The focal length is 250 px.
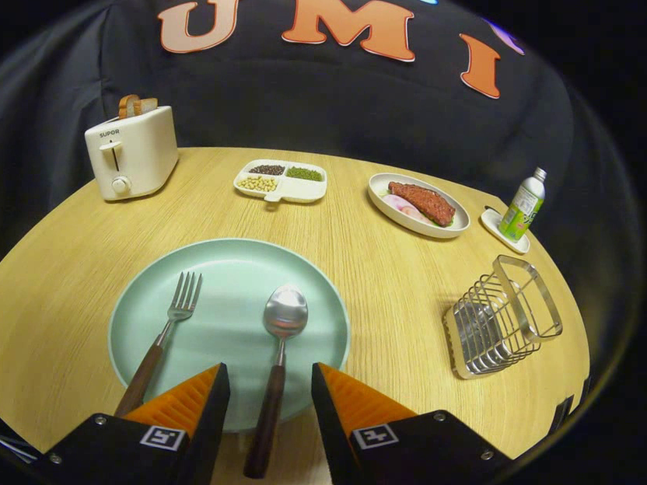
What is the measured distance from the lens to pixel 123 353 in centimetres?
14.0

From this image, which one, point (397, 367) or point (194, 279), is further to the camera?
point (194, 279)

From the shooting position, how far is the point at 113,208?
0.323 metres

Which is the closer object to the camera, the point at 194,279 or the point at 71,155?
the point at 194,279

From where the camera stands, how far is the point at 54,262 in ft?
0.662

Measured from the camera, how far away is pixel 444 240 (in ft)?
1.284

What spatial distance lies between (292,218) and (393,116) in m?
0.510

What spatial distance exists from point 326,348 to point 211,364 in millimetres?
95

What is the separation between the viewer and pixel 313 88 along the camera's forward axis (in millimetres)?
571

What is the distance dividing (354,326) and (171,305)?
6.92 inches

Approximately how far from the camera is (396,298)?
27.0 centimetres

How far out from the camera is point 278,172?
18.24 inches

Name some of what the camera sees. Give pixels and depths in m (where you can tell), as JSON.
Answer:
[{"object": "spoon", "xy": [283, 332], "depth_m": 0.189}, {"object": "cream toaster", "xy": [132, 152], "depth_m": 0.287}, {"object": "fork", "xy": [164, 337], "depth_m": 0.161}, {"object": "small bottle", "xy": [524, 205]}, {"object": "pale green plate", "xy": [233, 270], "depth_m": 0.251}, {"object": "wire cutlery holder", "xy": [501, 317]}]

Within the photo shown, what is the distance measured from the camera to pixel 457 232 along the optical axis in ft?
1.236

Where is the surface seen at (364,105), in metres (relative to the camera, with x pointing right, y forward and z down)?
(0.131, 0.599, -0.429)

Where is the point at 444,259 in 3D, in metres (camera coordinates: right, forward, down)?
(0.181, 0.348, 0.024)

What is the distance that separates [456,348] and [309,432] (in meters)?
0.161

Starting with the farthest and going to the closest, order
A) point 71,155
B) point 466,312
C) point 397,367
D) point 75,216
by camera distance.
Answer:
point 71,155 → point 75,216 → point 466,312 → point 397,367
